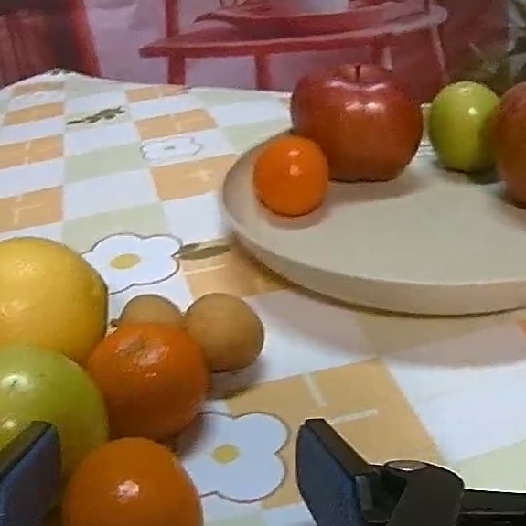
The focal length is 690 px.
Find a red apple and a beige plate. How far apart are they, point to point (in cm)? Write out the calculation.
Red apple: at (356, 111), depth ≈ 31.0 cm
Beige plate: at (423, 242), depth ≈ 28.1 cm
Offset in the image plane ≈ 6.7 cm
Depth offset = 31.0 - 28.1 = 2.9 cm
Distance = sqrt(offset in the image plane^2 + depth offset^2) = sqrt(6.7^2 + 2.9^2) = 7.3 cm
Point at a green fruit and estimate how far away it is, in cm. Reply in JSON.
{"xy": [458, 123], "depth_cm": 31.5}
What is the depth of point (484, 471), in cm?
17.3
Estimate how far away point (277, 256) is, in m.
0.251
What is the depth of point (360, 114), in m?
0.310
